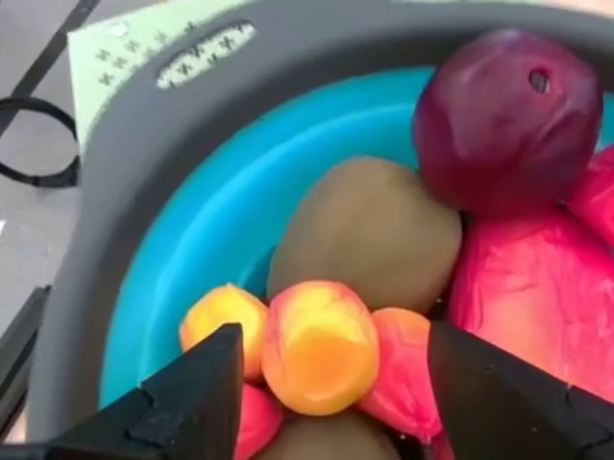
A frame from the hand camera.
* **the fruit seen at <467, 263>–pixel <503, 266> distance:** 1.1 centimetres.
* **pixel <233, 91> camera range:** 14.0 centimetres.
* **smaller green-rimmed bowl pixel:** Not in this picture.
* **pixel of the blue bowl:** <145, 340>
